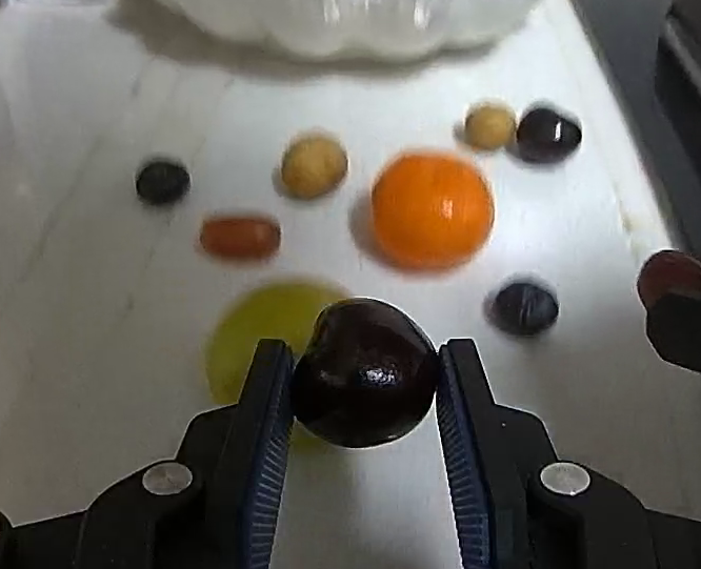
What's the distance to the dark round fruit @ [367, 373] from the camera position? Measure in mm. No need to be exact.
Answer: 116
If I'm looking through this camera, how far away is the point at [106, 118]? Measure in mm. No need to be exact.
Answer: 294
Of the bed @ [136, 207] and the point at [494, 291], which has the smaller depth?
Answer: not in view
